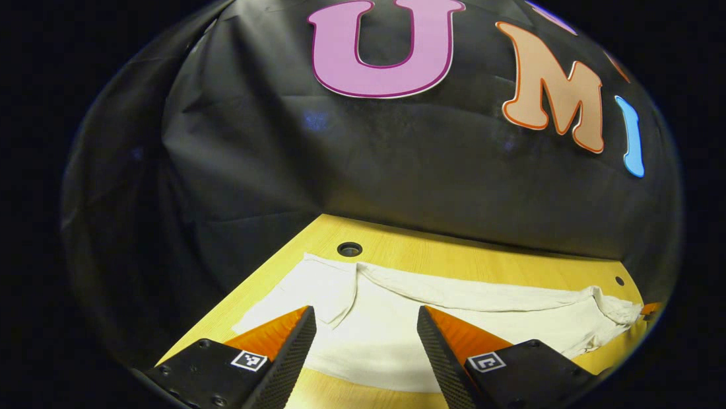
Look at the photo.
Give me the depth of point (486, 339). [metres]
0.078 m
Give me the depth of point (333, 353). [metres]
0.189 m
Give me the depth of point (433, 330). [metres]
0.099 m
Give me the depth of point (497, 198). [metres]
0.321 m
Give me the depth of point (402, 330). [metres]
0.223 m
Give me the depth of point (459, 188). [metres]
0.339 m
